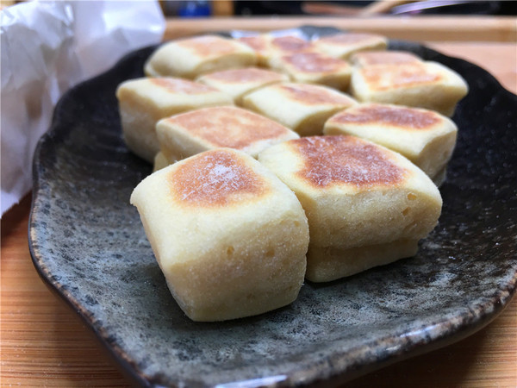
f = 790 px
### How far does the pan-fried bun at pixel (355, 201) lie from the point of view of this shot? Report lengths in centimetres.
Roughly 17.3 centimetres.

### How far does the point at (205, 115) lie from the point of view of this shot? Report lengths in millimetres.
Roughly 211 millimetres from the viewpoint.

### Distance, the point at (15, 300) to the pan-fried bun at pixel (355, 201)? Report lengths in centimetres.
My estimate is 8.3 centimetres.

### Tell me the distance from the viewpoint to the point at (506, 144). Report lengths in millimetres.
227 millimetres from the camera.

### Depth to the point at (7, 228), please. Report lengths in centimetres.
Approximately 21.3 centimetres.

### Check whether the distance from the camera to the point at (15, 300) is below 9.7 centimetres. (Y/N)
N.

